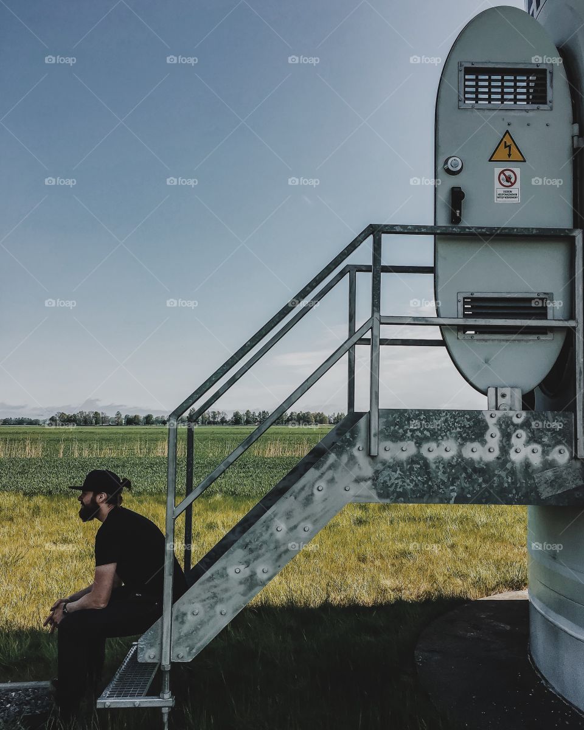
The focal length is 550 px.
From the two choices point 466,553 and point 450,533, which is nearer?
point 466,553

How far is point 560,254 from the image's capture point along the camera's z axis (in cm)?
393

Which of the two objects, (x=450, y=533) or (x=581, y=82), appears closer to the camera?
(x=581, y=82)

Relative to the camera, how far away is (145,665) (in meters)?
3.96

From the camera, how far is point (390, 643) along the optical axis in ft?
17.1

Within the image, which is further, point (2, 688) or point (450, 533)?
point (450, 533)

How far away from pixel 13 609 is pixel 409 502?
18.2 ft

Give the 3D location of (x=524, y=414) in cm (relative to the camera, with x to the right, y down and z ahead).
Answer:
(147, 31, 345)

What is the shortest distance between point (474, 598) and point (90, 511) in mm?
4809

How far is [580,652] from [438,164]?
147 inches

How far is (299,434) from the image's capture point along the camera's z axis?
5588cm

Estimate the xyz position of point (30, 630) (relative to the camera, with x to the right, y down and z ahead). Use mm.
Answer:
(-2827, 2873, 5902)

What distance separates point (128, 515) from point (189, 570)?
706 mm

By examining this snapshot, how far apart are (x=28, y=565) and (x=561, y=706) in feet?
24.8

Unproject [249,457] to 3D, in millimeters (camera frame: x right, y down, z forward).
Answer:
(-2698, 5836, 34312)

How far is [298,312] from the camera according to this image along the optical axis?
3650mm

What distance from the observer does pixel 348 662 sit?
4891mm

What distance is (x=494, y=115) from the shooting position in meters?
4.02

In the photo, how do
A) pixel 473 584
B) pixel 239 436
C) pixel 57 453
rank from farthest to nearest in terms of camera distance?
1. pixel 239 436
2. pixel 57 453
3. pixel 473 584

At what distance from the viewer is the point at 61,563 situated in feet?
28.5

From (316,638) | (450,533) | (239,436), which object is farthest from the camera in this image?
(239,436)

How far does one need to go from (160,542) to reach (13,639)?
110 inches

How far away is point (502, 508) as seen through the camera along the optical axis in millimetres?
13789
